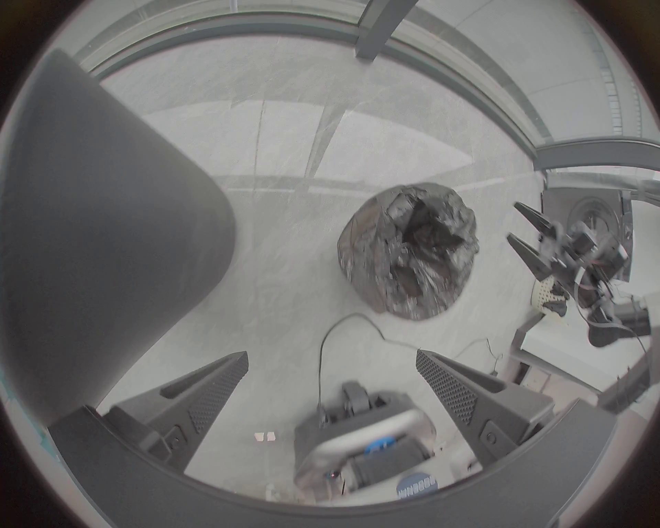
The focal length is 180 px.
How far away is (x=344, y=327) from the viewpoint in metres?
0.518

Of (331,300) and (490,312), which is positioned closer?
(331,300)

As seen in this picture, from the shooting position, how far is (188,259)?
168 millimetres

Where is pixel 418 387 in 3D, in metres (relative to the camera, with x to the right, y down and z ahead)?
(0.416, 0.578, 0.680)

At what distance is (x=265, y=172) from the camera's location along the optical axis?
393 mm

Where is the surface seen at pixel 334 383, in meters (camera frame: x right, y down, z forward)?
(0.019, 0.414, 0.552)

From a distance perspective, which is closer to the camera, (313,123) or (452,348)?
(313,123)

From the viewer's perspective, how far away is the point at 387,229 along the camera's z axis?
0.229 meters

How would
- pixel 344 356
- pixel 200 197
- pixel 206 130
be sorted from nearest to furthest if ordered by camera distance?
pixel 200 197 → pixel 206 130 → pixel 344 356

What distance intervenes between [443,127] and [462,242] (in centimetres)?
56.7

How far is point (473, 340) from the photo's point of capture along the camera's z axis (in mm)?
743

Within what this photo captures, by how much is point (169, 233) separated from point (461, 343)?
106.7 centimetres

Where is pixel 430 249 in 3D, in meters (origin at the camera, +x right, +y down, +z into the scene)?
(0.183, -0.028, 0.295)

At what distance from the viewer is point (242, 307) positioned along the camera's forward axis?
0.435 metres

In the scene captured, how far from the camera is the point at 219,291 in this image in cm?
41.3

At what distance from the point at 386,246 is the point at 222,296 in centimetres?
41.3

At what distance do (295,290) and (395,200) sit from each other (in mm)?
336

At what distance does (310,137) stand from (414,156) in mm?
331

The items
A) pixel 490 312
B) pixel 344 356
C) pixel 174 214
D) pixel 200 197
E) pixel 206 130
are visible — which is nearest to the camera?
pixel 174 214

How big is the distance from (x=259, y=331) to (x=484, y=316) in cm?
105.0

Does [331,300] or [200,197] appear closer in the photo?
[200,197]

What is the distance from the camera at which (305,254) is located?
0.453m

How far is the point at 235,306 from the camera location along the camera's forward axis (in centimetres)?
43.0
